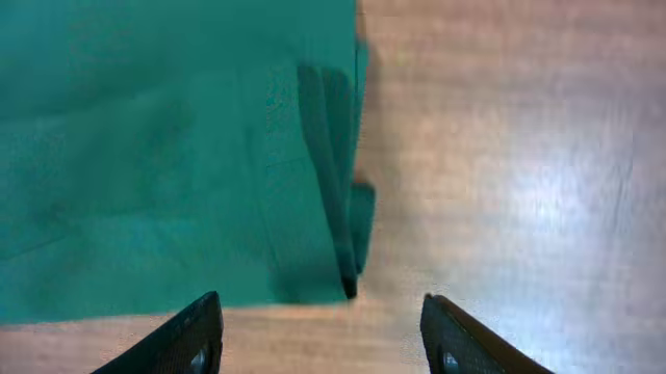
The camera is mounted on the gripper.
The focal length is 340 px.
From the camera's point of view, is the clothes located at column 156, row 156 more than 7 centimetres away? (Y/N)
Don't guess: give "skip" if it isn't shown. Y.
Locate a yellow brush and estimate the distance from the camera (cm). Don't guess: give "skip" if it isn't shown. skip
